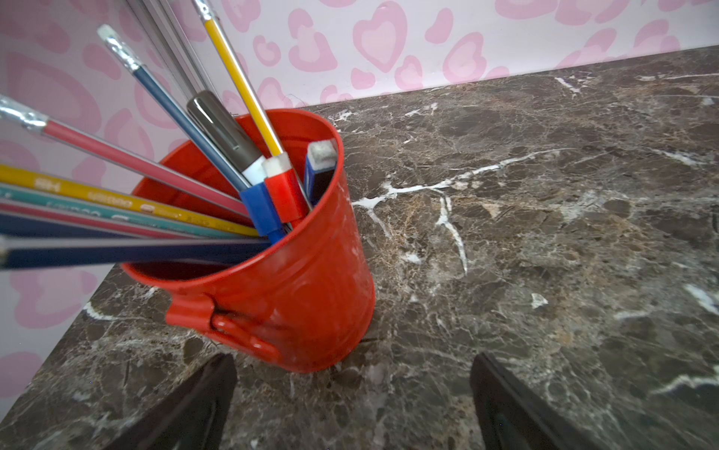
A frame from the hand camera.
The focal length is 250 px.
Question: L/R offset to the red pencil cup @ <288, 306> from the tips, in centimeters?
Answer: Left: 2.4 cm.

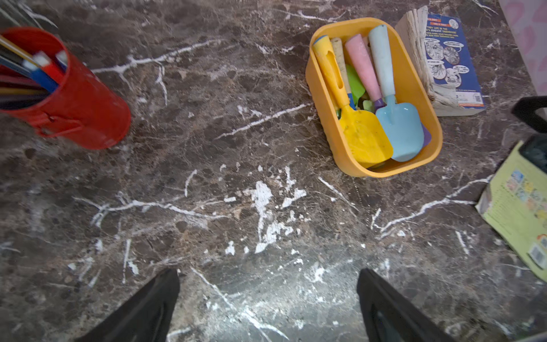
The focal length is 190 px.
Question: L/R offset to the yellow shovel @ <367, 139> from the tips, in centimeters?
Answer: Right: 16.3 cm.

